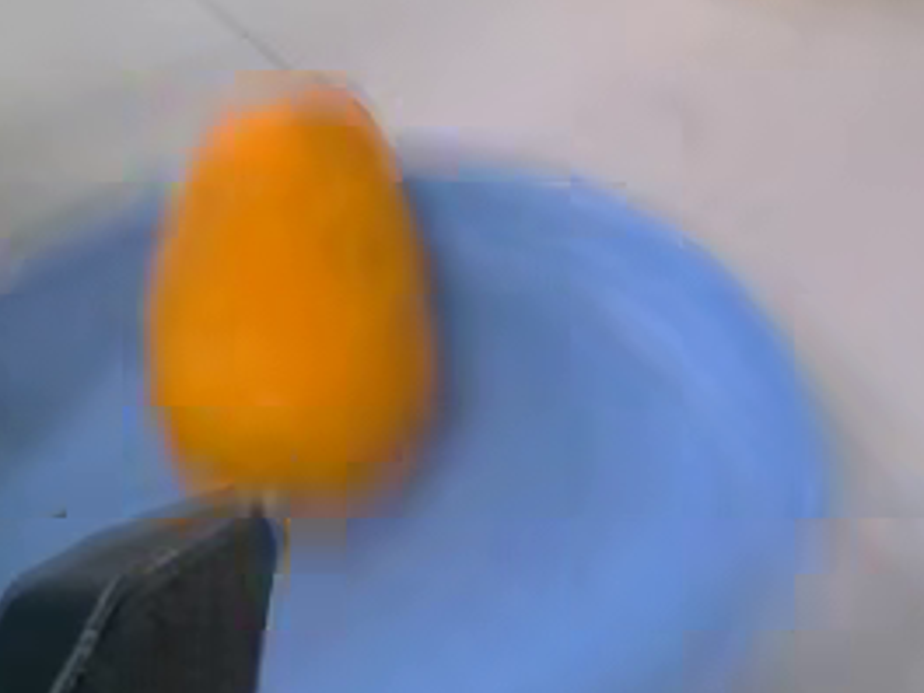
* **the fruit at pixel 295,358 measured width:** 5.5 centimeters
